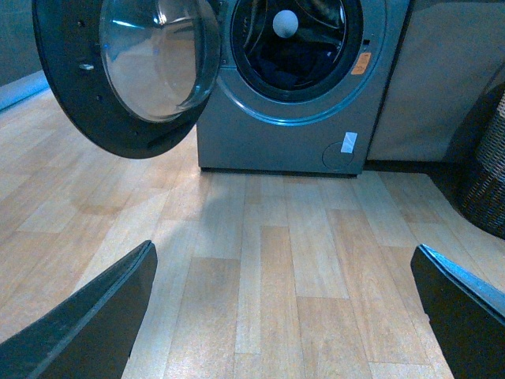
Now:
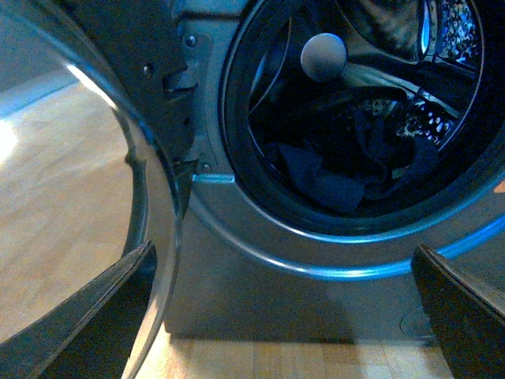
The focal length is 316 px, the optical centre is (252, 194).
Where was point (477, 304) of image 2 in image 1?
on the gripper
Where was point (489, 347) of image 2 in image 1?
on the gripper
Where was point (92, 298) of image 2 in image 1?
on the gripper
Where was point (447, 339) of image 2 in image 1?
on the gripper
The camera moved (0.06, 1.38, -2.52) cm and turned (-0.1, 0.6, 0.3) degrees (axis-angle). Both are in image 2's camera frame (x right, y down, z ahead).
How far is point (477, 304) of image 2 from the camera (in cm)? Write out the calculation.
Same point in image 1: it moves with the camera, so can't triangulate
Estimated depth ≈ 7.2 cm
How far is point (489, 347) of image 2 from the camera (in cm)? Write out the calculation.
Same point in image 1: it moves with the camera, so can't triangulate
Estimated depth ≈ 7.0 cm
